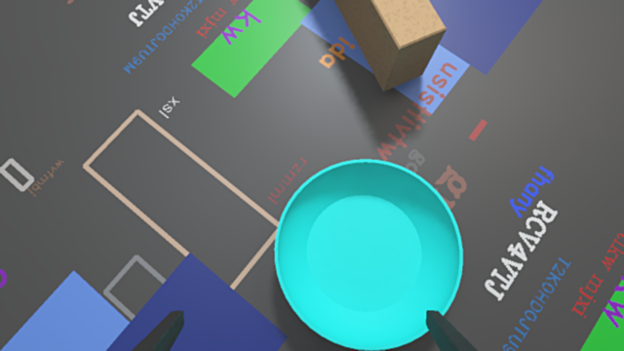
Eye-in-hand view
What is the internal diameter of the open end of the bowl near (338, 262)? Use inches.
About 3.4 inches
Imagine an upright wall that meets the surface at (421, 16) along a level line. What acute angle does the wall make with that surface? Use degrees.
About 90 degrees
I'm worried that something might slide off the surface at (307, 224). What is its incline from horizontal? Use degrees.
About 38 degrees
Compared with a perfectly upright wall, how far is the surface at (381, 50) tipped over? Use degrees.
About 0 degrees
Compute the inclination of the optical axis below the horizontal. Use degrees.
About 76 degrees
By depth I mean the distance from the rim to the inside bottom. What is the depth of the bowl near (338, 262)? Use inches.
About 0.7 inches
